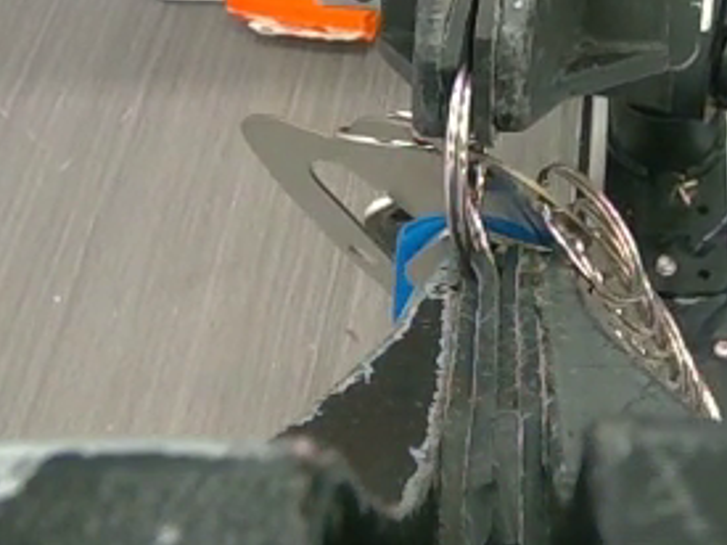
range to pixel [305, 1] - 653 millimetres.
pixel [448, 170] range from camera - 127 millimetres.
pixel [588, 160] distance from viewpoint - 592 millimetres.
